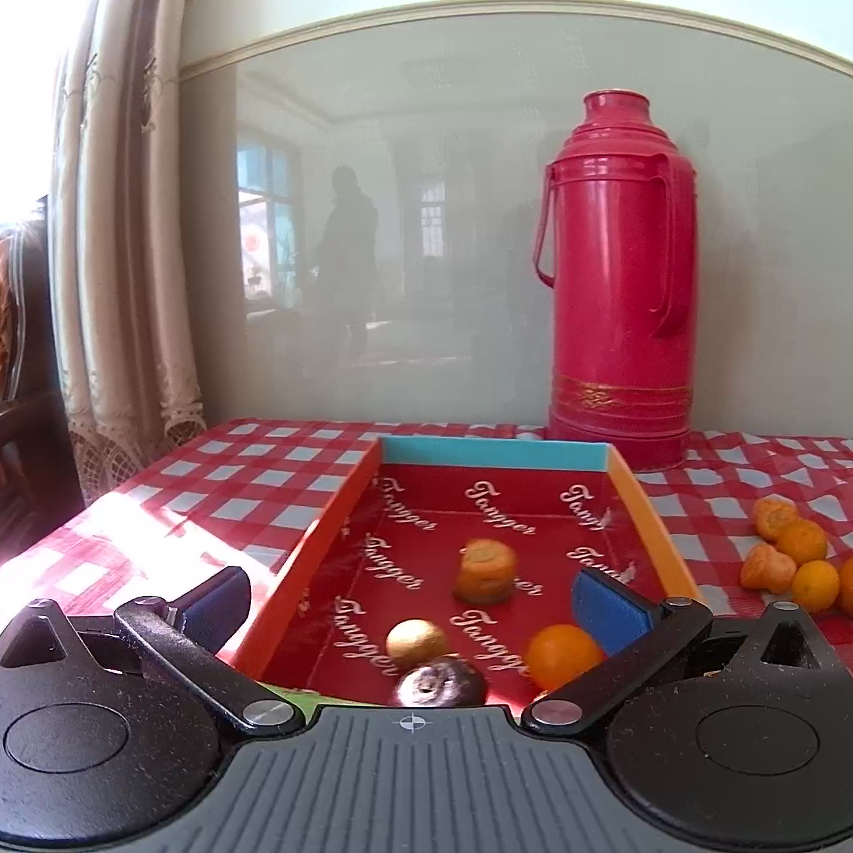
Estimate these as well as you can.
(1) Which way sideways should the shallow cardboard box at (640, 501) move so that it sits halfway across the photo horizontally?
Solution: left
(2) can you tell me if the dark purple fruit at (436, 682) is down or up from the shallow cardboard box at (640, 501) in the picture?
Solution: down
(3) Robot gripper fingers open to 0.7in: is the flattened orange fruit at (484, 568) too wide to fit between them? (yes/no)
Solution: Yes
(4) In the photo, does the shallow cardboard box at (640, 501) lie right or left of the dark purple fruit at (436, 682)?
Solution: right
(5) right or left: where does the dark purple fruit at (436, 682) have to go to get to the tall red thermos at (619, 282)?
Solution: right
